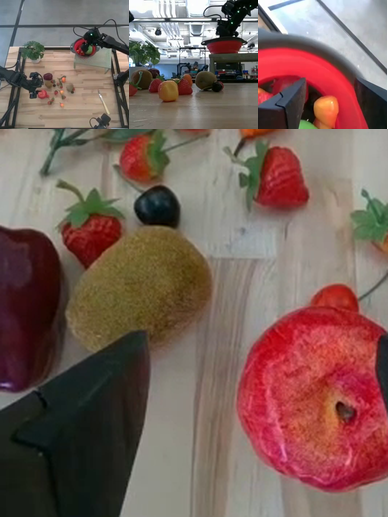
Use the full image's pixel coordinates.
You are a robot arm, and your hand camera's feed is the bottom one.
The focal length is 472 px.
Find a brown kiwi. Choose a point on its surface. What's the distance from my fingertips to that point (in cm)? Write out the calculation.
Where the fingertips would meet: at (265, 352), depth ~ 11.0 cm
Brown kiwi: at (140, 285), depth ~ 21.2 cm
Ahead = object depth - fingertip depth = 21.2 - 11.0 = 10.2 cm
Right of the fingertips ~ -4.7 cm
Down from the fingertips ~ -1.2 cm
Distance = sqrt(ahead**2 + right**2 + down**2) = sqrt(10.2**2 + (-4.7)**2 + (-1.2)**2) = 11.3 cm
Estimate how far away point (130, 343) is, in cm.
9.9
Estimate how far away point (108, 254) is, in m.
0.222
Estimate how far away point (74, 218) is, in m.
0.250
